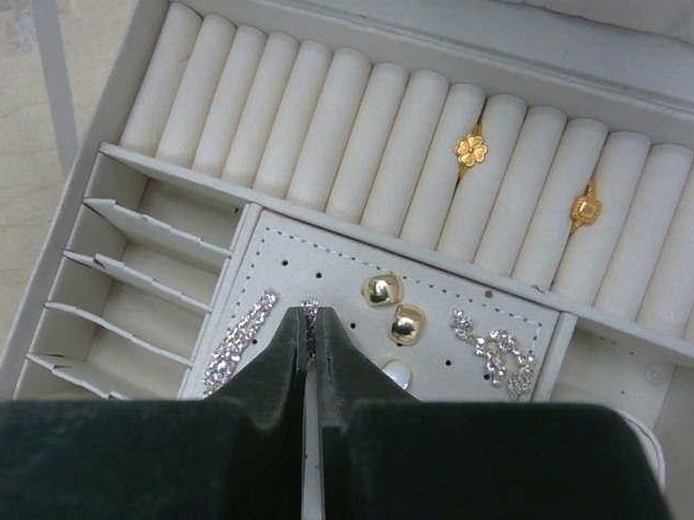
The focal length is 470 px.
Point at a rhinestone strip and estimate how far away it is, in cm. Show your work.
Pixel: (495, 346)
Opposite edges: (451, 314), (533, 387)
Span in the image = sqrt((533 - 451)**2 + (387 - 314)**2) = 110 px
Actual span ~ 3.2 cm
Depth = focal length * actual span / span in the image = 470 * 3.2 / 110 = 13.7 cm
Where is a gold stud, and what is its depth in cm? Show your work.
Pixel: (405, 330)
Opposite edges: (400, 344), (413, 305)
Span in the image = sqrt((413 - 400)**2 + (344 - 305)**2) = 41 px
Actual span ~ 1.3 cm
Depth = focal length * actual span / span in the image = 470 * 1.3 / 41 = 14.9 cm
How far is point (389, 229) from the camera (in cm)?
15.9
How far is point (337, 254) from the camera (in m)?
0.157
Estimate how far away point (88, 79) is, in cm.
26.0
